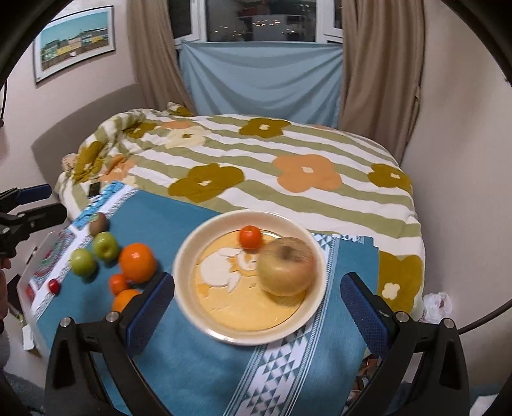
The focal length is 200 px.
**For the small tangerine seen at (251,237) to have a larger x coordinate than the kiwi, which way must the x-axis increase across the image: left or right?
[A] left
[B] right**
[B] right

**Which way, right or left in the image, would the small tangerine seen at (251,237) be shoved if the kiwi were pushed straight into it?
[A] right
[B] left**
[A] right

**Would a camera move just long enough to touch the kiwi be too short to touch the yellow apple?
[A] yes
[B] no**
[B] no

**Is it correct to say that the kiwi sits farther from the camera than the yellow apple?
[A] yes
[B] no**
[A] yes

